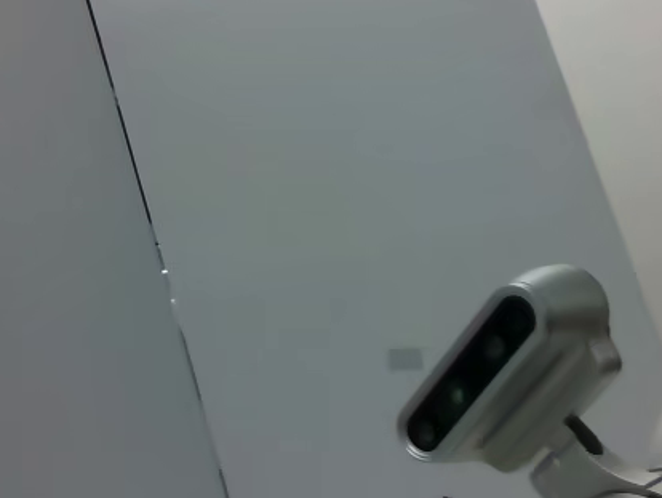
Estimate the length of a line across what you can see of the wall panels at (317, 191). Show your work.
Real size ≈ 40.6 cm
Edges: (160, 237), (575, 118)
Apparent size = √((575 − 160)² + (237 − 118)²) = 432 px
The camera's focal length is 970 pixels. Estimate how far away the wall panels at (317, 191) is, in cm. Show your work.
Distance = focal length × real size ÷ apparent size = 970 × 40.6 ÷ 432 = 91.2 cm
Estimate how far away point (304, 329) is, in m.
0.923
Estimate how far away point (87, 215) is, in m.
0.882
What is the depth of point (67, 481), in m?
0.724
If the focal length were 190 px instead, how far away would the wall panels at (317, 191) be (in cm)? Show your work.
Distance = focal length × real size ÷ apparent size = 190 × 40.6 ÷ 432 = 17.9 cm
